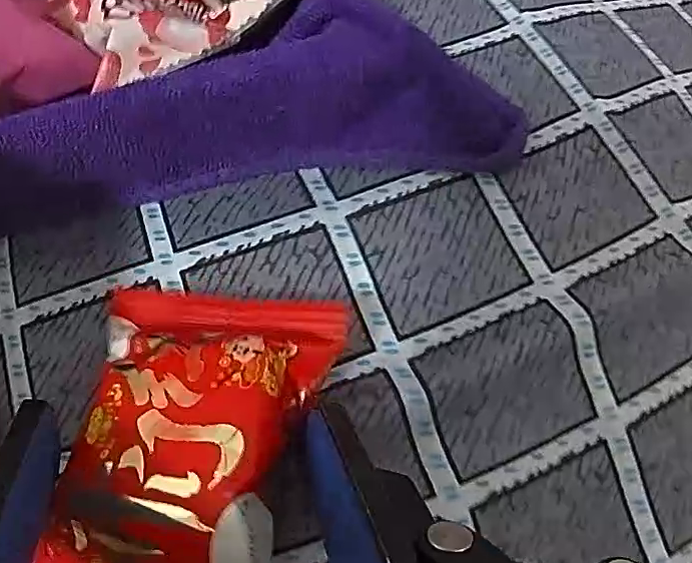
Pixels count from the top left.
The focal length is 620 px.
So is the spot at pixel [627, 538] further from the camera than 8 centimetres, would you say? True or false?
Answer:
true
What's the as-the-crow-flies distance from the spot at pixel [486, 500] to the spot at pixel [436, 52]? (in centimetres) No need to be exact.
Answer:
10 centimetres
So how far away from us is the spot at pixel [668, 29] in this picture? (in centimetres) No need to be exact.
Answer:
19 centimetres
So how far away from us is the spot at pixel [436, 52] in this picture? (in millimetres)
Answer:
142 millimetres
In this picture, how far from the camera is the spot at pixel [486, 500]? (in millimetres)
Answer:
123 millimetres
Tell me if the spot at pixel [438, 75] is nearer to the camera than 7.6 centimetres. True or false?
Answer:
false
